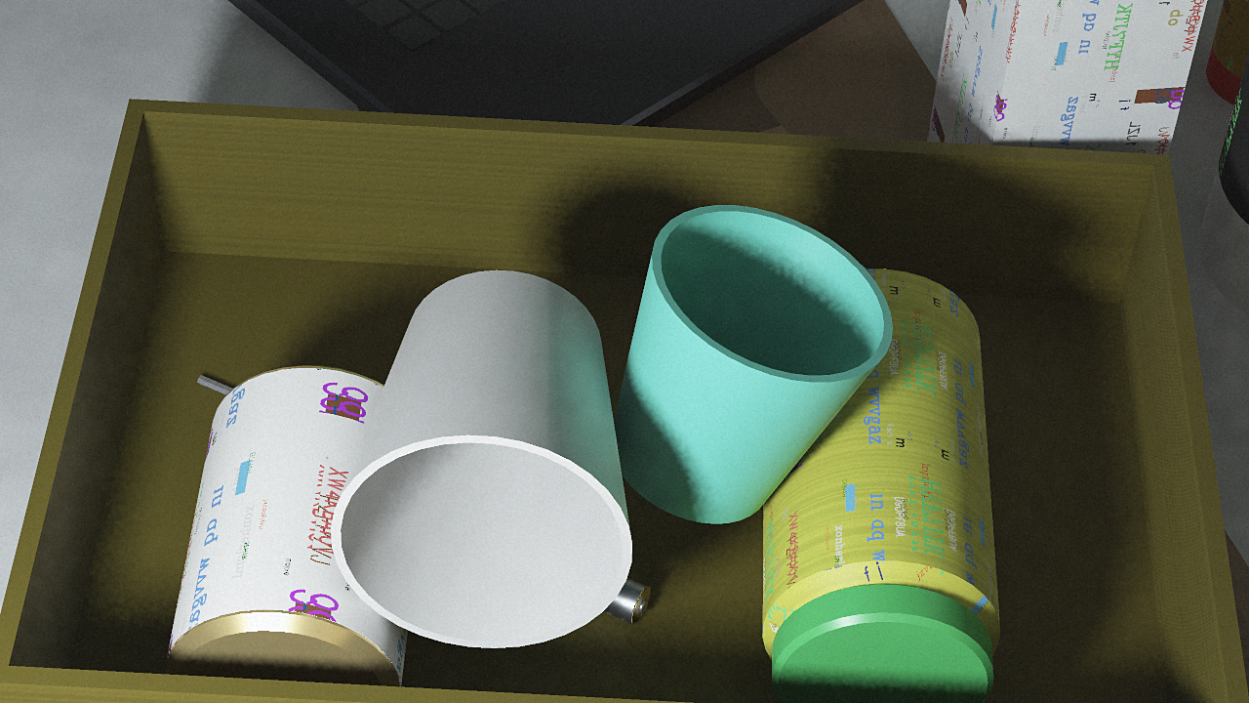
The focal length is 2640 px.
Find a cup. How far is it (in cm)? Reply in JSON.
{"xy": [719, 402], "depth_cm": 81.2}
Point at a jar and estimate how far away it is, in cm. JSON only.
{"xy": [891, 526], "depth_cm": 83.4}
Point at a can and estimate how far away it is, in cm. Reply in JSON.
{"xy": [280, 540], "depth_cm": 82.5}
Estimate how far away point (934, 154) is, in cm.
95.9
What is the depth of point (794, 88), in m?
1.094
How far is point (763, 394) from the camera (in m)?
0.805
